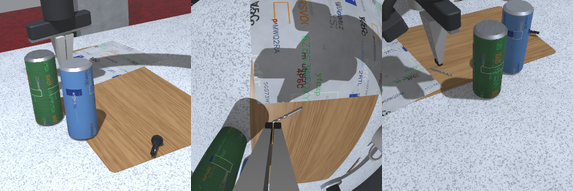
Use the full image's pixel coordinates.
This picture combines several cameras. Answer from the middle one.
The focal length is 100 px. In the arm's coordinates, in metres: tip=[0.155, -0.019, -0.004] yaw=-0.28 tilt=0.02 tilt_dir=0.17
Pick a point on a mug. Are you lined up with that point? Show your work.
Mug: pixel (380, 140)
Where the gripper would land: (274, 108)
Gap right in the image ~ 0.272 m
Gap up in the image ~ -0.091 m
Image right, in the arm's axes = (cos(yaw), sin(yaw)) = (cos(-0.28), sin(-0.28)) = (0.961, -0.276)
Image up, in the arm's axes = (-sin(yaw), cos(yaw)) = (0.276, 0.961)
Move = gap right * image right + gap up * image up = 0.272 * (0.961, -0.276) + (-0.091) * (0.276, 0.961) = (0.236, -0.163) m
New position = tip + move = (0.155, -0.019) + (0.236, -0.163) = (0.391, -0.182) m
Distance to move = sqrt(0.236**2 + (-0.163)**2) = 0.287 m
Lined up (within 0.02 m)? 0.287 >= 0.02, so no
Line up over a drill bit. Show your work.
Drill bit: pixel (288, 115)
Where the gripper would land: (274, 108)
Gap right in the image ~ 0.020 m
Gap up in the image ~ -0.008 m
Image right, in the arm's axes = (cos(yaw), sin(yaw)) = (cos(-0.28), sin(-0.28)) = (0.961, -0.276)
Image up, in the arm's axes = (-sin(yaw), cos(yaw)) = (0.276, 0.961)
Move = gap right * image right + gap up * image up = 0.020 * (0.961, -0.276) + (-0.008) * (0.276, 0.961) = (0.017, -0.013) m
New position = tip + move = (0.155, -0.019) + (0.017, -0.013) = (0.172, -0.032) m
Distance to move = sqrt(0.017**2 + (-0.013)**2) = 0.021 m
Already lined up (within 0.02 m)? 0.021 >= 0.02, so no
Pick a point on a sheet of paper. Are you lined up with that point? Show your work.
Sheet of paper: pixel (320, 49)
Where the gripper would land: (274, 108)
Gap right in the image ~ 0.059 m
Gap up in the image ~ 0.084 m
Image right, in the arm's axes = (cos(yaw), sin(yaw)) = (cos(-0.28), sin(-0.28)) = (0.961, -0.276)
Image up, in the arm's axes = (-sin(yaw), cos(yaw)) = (0.276, 0.961)
Move = gap right * image right + gap up * image up = 0.059 * (0.961, -0.276) + 0.084 * (0.276, 0.961) = (0.080, 0.064) m
New position = tip + move = (0.155, -0.019) + (0.080, 0.064) = (0.235, 0.045) m
Distance to move = sqrt(0.080**2 + 0.064**2) = 0.102 m
Lined up (within 0.02 m)? 0.102 >= 0.02, so no
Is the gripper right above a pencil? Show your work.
Pencil: pixel (353, 165)
Where the gripper would land: (274, 108)
Gap right in the image ~ 0.265 m
Gap up in the image ~ -0.229 m
Image right, in the arm's axes = (cos(yaw), sin(yaw)) = (cos(-0.28), sin(-0.28)) = (0.961, -0.276)
Image up, in the arm's axes = (-sin(yaw), cos(yaw)) = (0.276, 0.961)
Move = gap right * image right + gap up * image up = 0.265 * (0.961, -0.276) + (-0.229) * (0.276, 0.961) = (0.191, -0.293) m
New position = tip + move = (0.155, -0.019) + (0.191, -0.293) = (0.346, -0.312) m
Distance to move = sqrt(0.191**2 + (-0.293)**2) = 0.350 m
Lined up (within 0.02 m)? 0.350 >= 0.02, so no
